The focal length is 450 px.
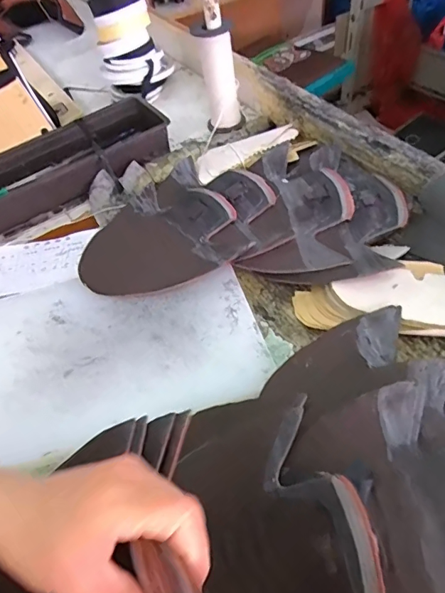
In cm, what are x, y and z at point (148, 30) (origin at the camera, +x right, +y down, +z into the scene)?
(-12.9, -46.2, 78.9)

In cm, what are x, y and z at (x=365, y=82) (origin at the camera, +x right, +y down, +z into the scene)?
(71.5, -107.1, 227.1)

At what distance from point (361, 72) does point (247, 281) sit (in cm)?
214.9

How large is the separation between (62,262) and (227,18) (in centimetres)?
199.8

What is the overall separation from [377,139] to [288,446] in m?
0.381

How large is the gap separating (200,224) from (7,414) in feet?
0.904

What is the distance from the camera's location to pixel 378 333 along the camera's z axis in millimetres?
411

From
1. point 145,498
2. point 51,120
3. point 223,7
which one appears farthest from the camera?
point 223,7

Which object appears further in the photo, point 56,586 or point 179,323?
point 179,323

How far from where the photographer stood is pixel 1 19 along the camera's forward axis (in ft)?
3.933

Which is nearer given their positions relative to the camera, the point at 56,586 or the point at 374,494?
the point at 56,586

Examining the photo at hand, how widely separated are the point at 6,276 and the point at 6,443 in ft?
0.834

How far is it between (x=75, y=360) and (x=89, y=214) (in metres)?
0.277

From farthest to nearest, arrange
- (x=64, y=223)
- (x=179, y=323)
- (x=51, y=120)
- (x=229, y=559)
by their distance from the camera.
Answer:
(x=51, y=120), (x=64, y=223), (x=179, y=323), (x=229, y=559)

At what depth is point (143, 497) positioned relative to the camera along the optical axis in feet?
0.684

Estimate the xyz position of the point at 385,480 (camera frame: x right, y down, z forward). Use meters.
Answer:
(0.108, 0.122, 0.301)

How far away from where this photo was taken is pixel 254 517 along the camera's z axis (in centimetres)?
29.7

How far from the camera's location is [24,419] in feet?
1.276

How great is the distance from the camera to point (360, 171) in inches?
21.42

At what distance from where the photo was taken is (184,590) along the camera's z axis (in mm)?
200

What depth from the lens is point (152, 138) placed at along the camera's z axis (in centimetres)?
65.2

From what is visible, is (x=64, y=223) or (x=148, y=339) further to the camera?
(x=64, y=223)

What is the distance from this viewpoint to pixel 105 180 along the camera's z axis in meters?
0.644
